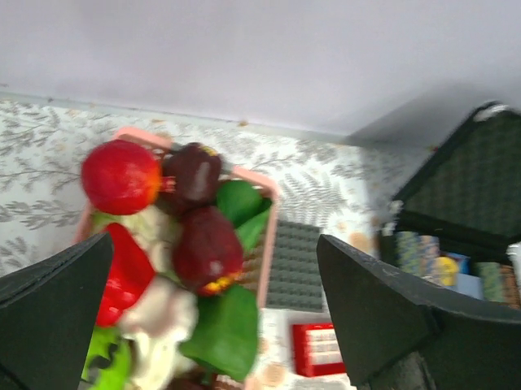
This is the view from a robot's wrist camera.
[INFO] the red pepper at (131, 272) offset from the jaw tips along pointing direction: 5.4 centimetres
[INFO] sideways move to the basket at (253, 280): Right: 4.3 centimetres
[INFO] the red pepper at (131, 272) lateral side vs the fingertips: Left
